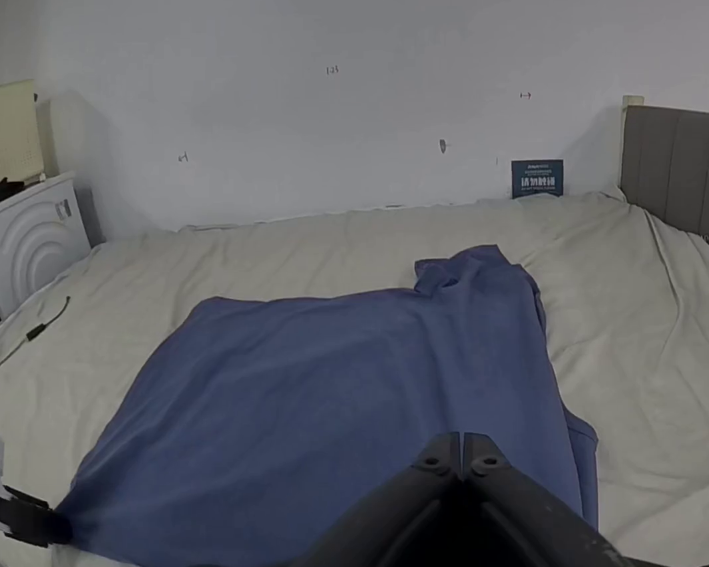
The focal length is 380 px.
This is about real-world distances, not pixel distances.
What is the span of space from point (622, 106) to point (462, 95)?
0.52 metres

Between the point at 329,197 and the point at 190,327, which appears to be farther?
the point at 329,197

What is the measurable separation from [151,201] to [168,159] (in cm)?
20.8

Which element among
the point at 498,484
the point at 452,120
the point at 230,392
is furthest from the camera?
the point at 452,120

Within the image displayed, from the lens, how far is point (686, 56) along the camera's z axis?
0.75m

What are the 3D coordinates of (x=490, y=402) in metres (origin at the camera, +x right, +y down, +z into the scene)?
(0.135, 0.124, 0.358)

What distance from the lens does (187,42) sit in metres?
1.15

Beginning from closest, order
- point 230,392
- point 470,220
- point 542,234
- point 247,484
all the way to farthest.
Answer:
point 247,484 < point 230,392 < point 542,234 < point 470,220

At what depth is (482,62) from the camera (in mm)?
981

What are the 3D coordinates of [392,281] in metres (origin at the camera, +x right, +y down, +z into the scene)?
(0.068, -0.003, 0.683)

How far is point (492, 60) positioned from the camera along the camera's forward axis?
0.97m

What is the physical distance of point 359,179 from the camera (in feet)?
4.06

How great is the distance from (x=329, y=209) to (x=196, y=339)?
0.80 metres

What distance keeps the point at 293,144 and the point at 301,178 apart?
0.12 m

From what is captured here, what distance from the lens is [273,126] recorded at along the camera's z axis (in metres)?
1.22

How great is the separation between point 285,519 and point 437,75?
1160 millimetres

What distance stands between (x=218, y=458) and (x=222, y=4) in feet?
4.50

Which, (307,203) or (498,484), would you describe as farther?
(307,203)

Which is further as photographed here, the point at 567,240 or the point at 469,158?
the point at 469,158

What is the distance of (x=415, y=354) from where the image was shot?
0.46 metres

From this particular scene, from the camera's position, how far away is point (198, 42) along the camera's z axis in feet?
3.76

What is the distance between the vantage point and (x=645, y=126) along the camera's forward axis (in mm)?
727

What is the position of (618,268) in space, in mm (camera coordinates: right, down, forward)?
(457, -25, 548)
